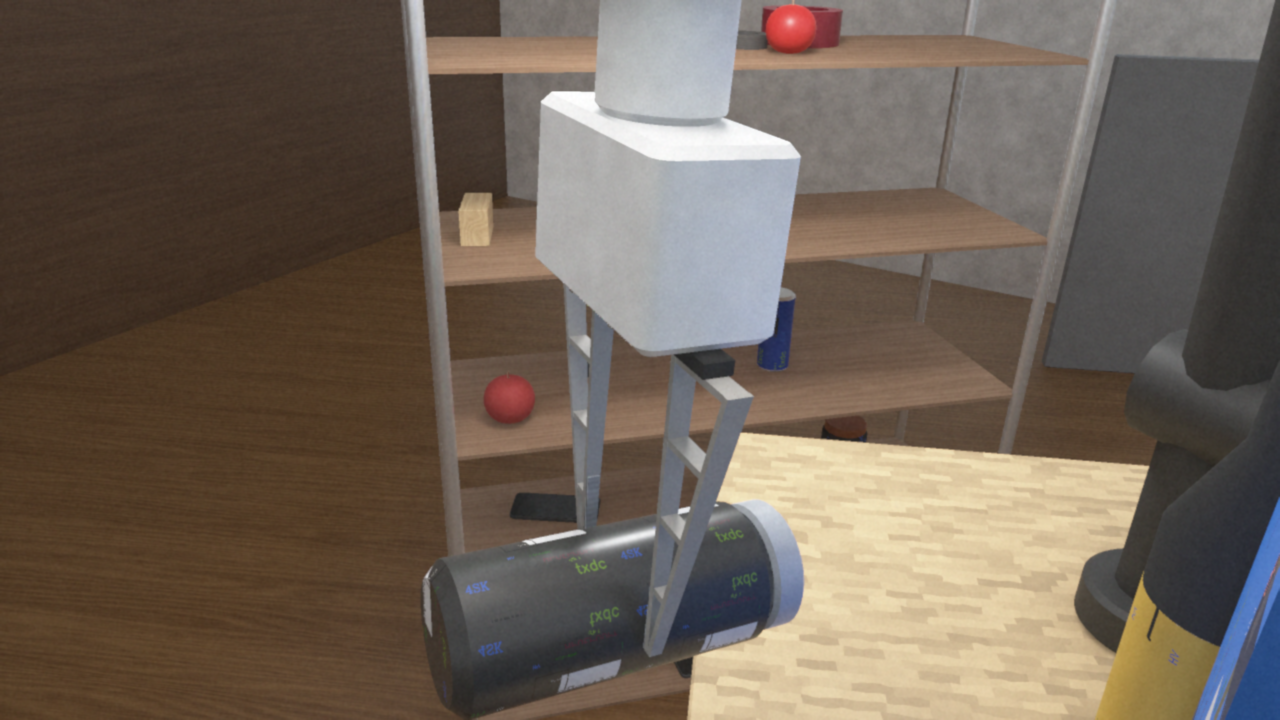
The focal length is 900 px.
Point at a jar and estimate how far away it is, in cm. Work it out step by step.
Pixel: (597, 606)
Opposite edges: (594, 527), (630, 673)
Span in the image = sqrt((630 - 594)^2 + (673 - 527)^2) = 150 px
True span ≈ 5.7 cm
Distance from the camera = focal length * true span / span in the image = 900 * 5.7 / 150 = 34.2 cm
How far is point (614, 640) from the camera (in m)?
0.338
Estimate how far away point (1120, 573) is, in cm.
63.2
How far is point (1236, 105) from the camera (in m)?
2.379
